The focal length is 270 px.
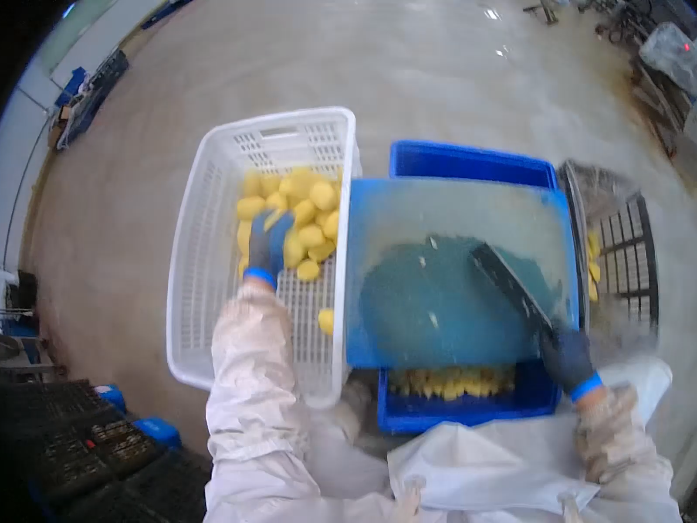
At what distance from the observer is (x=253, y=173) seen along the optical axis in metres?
0.751

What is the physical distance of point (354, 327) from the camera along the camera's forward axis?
44.8 cm

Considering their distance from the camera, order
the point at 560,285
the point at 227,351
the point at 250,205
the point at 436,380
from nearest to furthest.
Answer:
the point at 227,351 → the point at 560,285 → the point at 436,380 → the point at 250,205

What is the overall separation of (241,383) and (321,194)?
0.539 metres

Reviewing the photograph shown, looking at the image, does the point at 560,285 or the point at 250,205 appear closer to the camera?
the point at 560,285

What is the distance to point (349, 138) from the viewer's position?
49.1cm

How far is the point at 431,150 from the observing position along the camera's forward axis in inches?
20.29

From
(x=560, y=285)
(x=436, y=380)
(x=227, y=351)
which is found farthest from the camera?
(x=436, y=380)

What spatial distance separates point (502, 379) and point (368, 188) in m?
0.567

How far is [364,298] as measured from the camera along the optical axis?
453 millimetres

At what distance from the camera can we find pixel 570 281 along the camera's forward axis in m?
0.398

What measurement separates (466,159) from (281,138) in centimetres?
44.9

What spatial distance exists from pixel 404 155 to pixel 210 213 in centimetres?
49.5

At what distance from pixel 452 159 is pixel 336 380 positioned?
1.608ft

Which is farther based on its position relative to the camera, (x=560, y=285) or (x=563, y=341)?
(x=560, y=285)

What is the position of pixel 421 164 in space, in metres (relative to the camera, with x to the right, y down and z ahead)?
(0.149, -0.205, 0.522)

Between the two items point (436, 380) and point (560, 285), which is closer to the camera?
point (560, 285)

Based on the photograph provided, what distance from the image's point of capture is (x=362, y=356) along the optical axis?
0.435 metres

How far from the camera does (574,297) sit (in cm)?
39.0

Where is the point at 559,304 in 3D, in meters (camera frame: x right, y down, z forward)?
(0.400, 0.078, 0.392)

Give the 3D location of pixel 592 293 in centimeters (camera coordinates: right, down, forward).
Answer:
(77.3, 9.0, 58.9)

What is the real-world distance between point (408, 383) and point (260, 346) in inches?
17.12

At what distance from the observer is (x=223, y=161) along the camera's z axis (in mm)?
650
